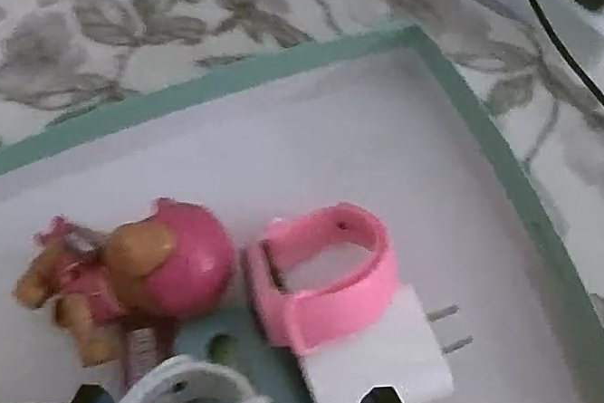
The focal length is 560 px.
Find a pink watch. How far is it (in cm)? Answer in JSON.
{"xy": [298, 321], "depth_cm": 15.6}
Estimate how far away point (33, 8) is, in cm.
31.7
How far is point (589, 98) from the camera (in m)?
0.226
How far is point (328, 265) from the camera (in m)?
0.206
